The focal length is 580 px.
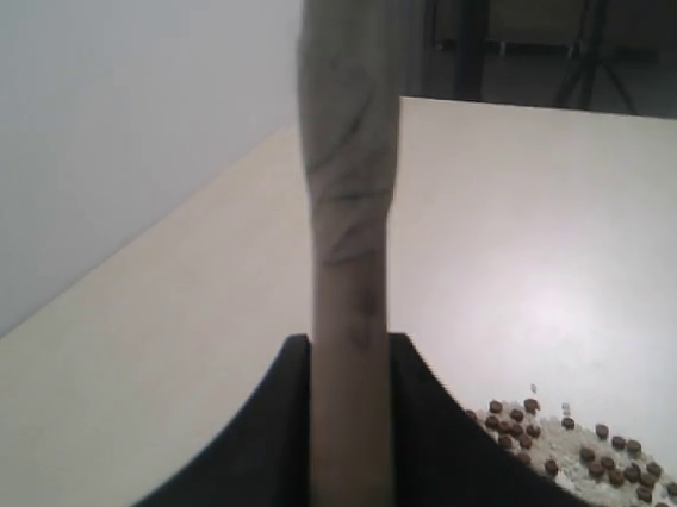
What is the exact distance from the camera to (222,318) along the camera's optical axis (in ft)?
1.493

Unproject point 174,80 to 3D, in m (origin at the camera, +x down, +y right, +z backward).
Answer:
(-0.174, -0.164, -0.581)

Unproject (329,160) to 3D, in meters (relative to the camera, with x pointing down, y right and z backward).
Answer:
(-0.014, -0.001, -0.089)

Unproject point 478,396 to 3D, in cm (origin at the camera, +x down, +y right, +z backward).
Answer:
(9.2, 9.0, -38.3)

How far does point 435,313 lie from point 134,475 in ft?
0.779

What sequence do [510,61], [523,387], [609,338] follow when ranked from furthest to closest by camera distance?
[510,61] → [609,338] → [523,387]

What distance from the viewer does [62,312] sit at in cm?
46.2

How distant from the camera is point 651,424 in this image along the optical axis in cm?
36.5

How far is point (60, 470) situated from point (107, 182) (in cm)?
26.0

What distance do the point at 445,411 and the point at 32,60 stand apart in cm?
44.3

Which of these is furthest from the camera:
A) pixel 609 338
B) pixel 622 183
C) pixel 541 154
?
pixel 541 154

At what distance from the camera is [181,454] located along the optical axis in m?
0.347

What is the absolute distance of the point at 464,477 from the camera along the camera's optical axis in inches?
2.74

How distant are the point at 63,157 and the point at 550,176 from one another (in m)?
0.509

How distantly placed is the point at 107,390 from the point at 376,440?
13.64 inches

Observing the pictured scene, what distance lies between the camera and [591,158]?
723 millimetres

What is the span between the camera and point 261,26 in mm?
726

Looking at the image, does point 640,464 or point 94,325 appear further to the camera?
point 94,325

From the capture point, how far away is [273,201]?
2.062 ft

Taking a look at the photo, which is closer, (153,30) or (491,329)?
(491,329)

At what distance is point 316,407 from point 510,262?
1.504ft

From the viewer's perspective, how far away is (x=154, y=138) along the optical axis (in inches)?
22.32

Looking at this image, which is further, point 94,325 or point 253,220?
point 253,220
